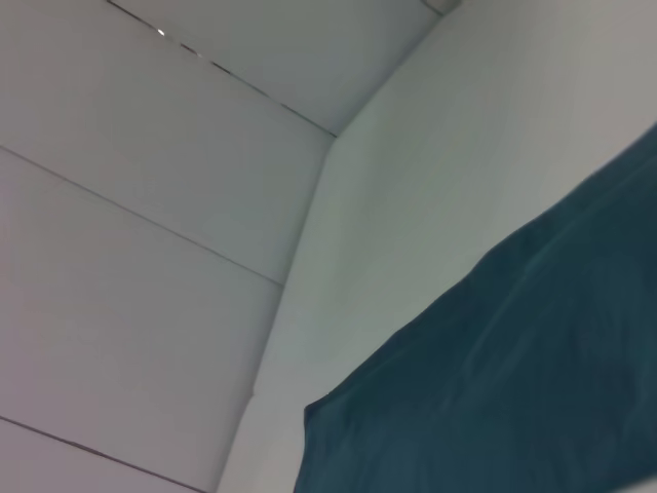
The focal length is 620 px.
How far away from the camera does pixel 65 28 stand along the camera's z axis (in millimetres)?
1139

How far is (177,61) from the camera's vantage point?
4.036 feet

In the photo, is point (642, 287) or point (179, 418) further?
point (179, 418)

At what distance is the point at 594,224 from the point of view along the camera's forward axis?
446 millimetres

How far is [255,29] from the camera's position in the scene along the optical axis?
3.894 feet

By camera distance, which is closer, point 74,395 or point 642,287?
point 642,287

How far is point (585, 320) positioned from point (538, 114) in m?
0.264

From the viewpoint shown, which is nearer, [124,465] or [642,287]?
[642,287]

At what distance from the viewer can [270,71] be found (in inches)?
49.63

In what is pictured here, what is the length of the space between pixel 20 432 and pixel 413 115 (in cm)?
72.3

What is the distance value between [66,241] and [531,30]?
29.56 inches

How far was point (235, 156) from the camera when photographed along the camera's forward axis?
48.30 inches

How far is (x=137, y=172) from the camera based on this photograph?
1.108 meters

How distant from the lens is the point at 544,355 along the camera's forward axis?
16.80 inches

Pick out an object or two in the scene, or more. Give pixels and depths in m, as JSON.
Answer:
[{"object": "shirt", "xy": [514, 379], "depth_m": 0.443}]

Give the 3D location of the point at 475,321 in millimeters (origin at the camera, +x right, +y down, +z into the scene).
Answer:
(118, 61, 522)

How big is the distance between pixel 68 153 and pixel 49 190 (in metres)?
0.077

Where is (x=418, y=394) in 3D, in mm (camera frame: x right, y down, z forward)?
(73, 128, 546)
